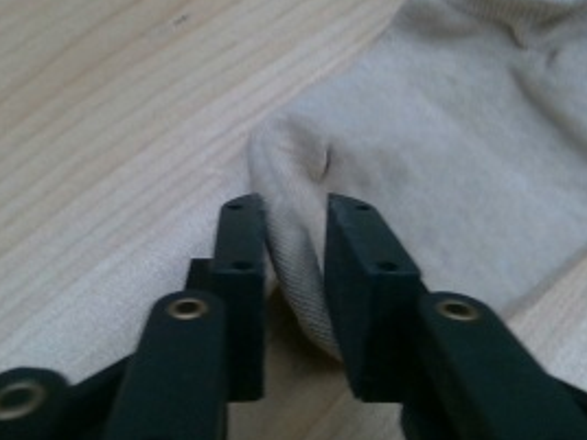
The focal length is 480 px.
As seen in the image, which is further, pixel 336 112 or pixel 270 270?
pixel 336 112

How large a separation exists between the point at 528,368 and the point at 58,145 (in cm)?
13.0

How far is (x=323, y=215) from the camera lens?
11.1cm

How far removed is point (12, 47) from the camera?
0.152 meters

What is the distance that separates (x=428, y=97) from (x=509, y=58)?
3.3cm

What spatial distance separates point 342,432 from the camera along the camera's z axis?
107mm

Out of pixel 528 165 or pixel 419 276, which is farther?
pixel 528 165

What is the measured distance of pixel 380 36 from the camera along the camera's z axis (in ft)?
0.516

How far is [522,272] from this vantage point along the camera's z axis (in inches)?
4.17

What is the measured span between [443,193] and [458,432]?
0.229ft

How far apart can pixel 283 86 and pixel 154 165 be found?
0.047 meters

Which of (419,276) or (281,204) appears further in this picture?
(281,204)

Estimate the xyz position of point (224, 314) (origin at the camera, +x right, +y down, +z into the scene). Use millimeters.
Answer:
(-10, 13, 67)

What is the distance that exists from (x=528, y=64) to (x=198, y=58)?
0.101m

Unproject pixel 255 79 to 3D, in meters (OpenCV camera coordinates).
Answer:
(-0.012, -0.044, 0.149)

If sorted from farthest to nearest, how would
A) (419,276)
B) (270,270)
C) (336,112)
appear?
1. (336,112)
2. (270,270)
3. (419,276)

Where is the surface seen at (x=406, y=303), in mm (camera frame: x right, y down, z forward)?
(17, 13, 75)

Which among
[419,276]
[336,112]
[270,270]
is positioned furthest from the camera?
[336,112]

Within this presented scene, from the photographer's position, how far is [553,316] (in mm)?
119

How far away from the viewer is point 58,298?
115 millimetres

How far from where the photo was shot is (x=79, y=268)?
0.119 metres

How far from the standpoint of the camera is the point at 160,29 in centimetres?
15.7

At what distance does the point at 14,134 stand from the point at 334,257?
0.108m
